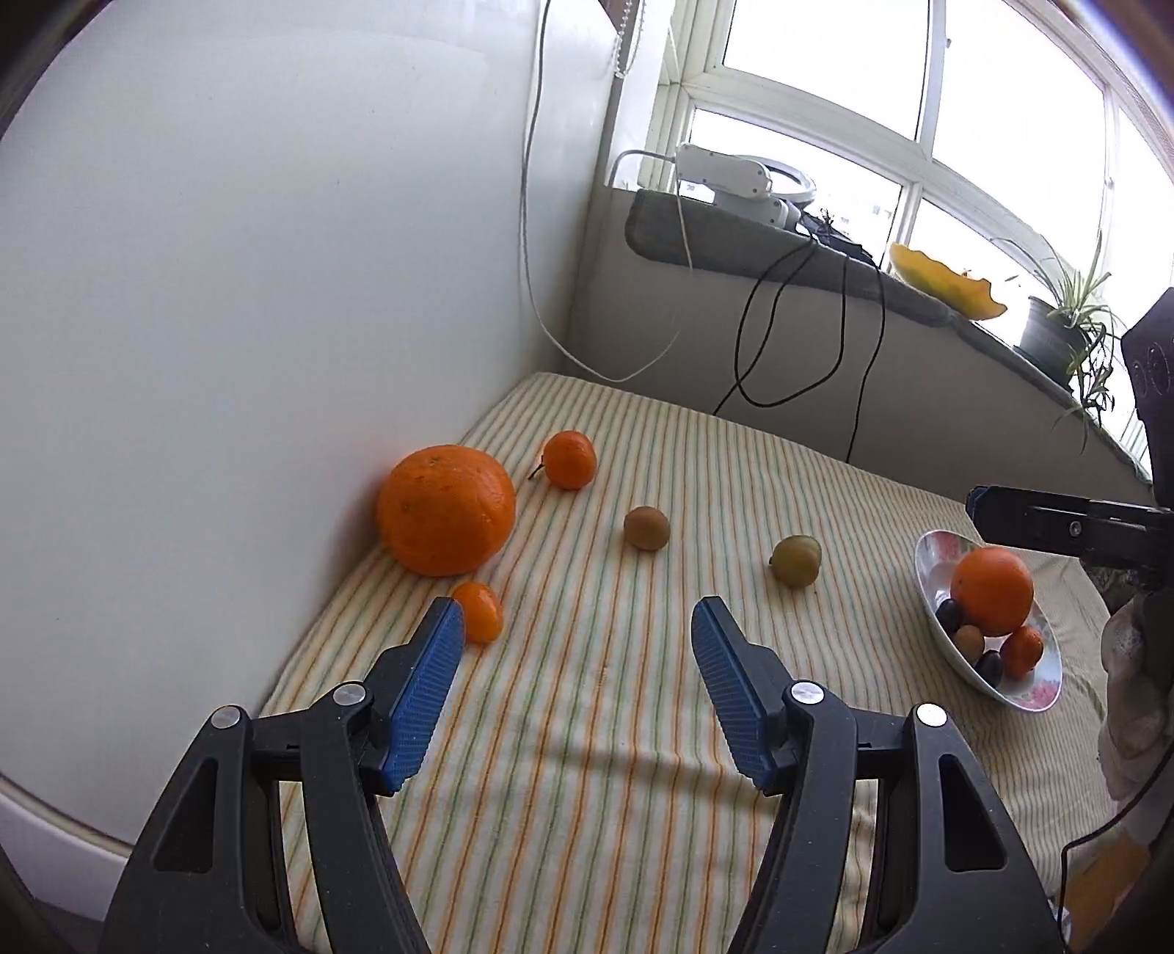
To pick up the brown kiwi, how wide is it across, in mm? ~27 mm
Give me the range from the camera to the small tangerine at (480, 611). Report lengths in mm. ~189 mm
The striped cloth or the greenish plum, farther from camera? the greenish plum
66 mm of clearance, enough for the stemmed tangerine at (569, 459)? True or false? true
